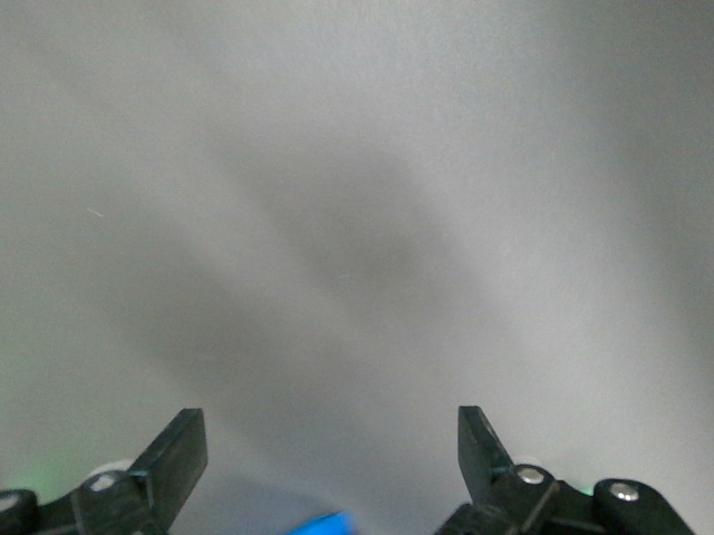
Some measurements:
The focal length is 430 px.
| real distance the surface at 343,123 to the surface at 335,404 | 26.7 centimeters. |
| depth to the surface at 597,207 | 33.2 centimeters. |
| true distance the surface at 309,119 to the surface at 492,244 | 17.2 centimeters. |
